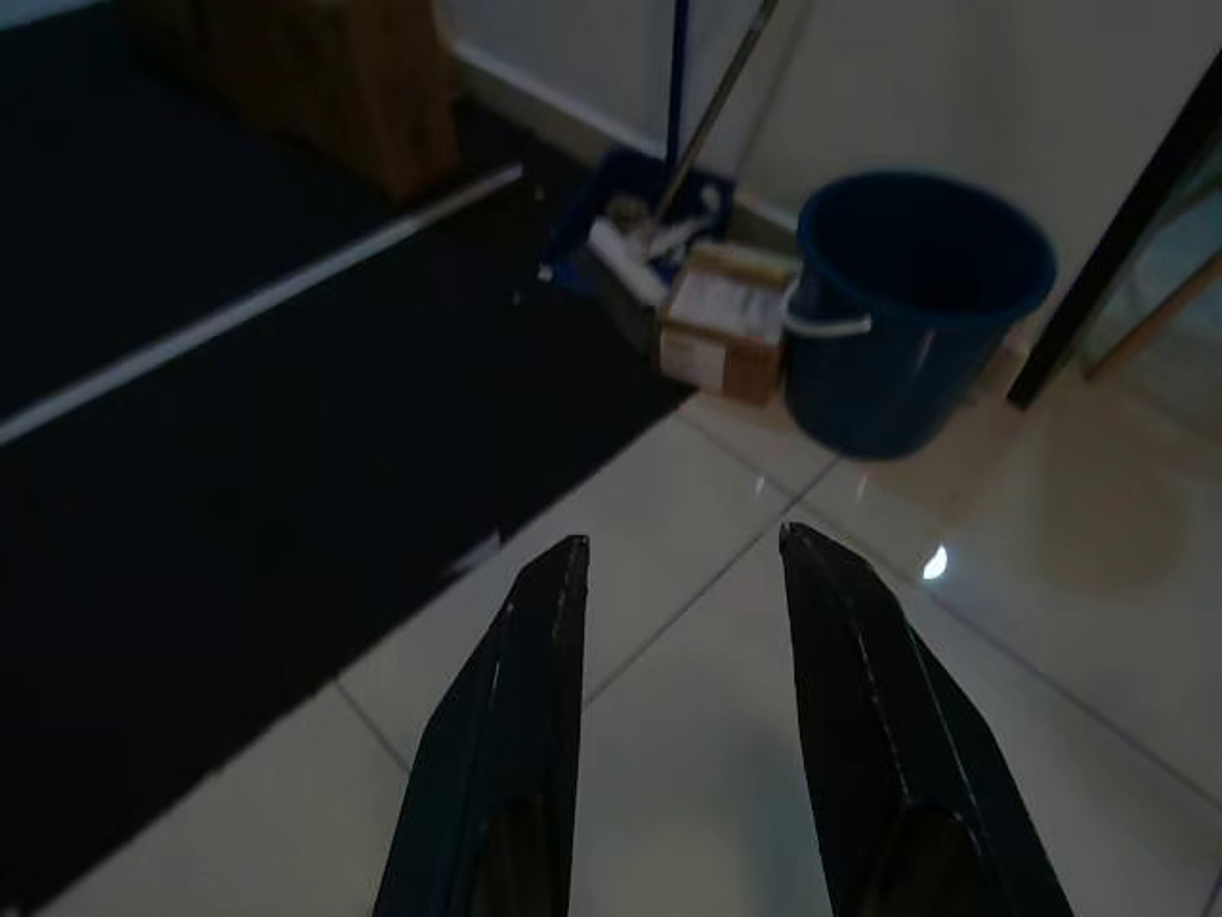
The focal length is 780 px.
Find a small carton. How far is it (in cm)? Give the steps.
Pixel: (718, 323)
Endpoints: (709, 391), (742, 248)
Apparent span = √((742 − 709)² + (391 − 248)²) = 147 px
Actual span ≈ 19.4 cm
Distance from the camera = focal length × actual span / apparent span = 780 × 19.4 / 147 = 102.9 cm
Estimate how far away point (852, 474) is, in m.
0.958
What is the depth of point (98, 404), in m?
1.017
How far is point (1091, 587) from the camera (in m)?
0.869
